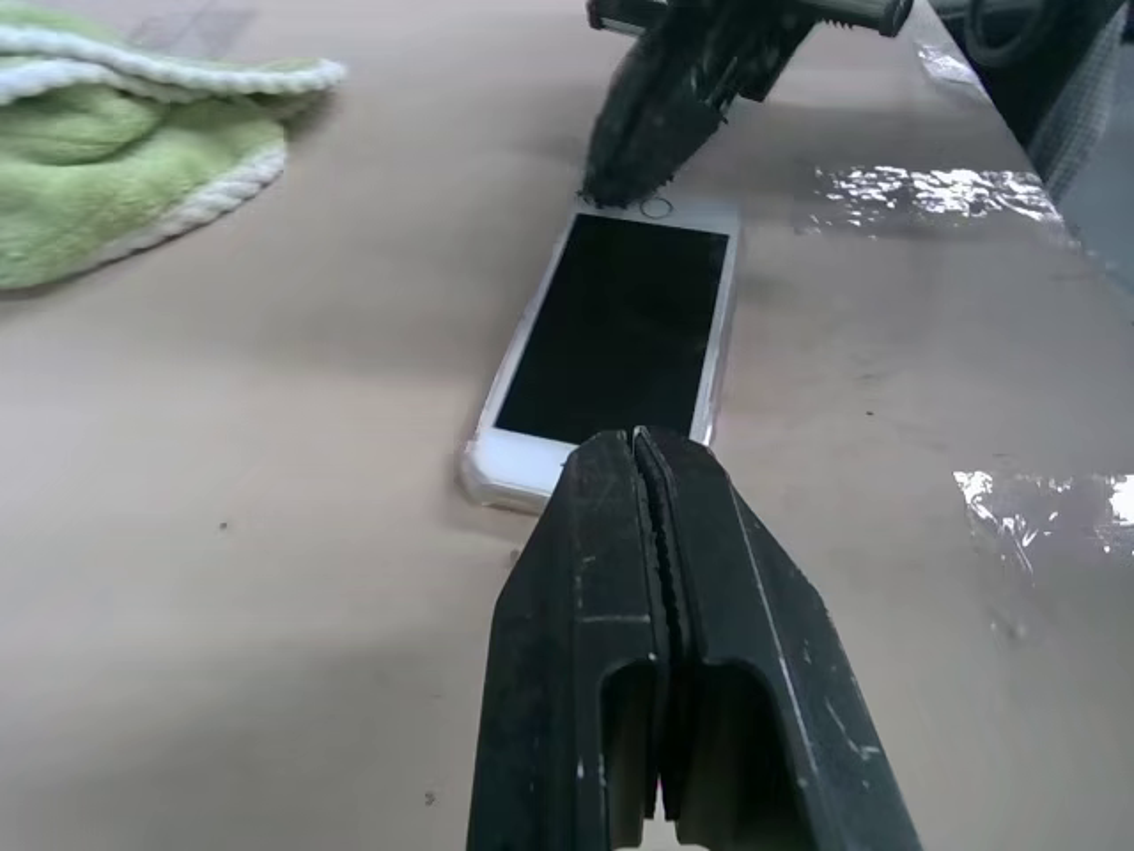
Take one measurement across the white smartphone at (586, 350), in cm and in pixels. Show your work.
Real size ≈ 6.2 cm
Edge pixels: (512, 338), (722, 373)
Size in the image = √((722 - 512)² + (373 - 338)²) = 213 px
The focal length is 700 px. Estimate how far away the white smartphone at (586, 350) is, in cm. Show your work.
Distance = focal length · real size / size in the image = 700 · 6.2 / 213 = 20.4 cm
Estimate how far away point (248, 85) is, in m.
0.23
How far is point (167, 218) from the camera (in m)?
0.22
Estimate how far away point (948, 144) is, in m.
0.28
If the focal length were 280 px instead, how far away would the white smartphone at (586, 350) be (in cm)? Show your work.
Distance = focal length · real size / size in the image = 280 · 6.2 / 213 = 8.2 cm
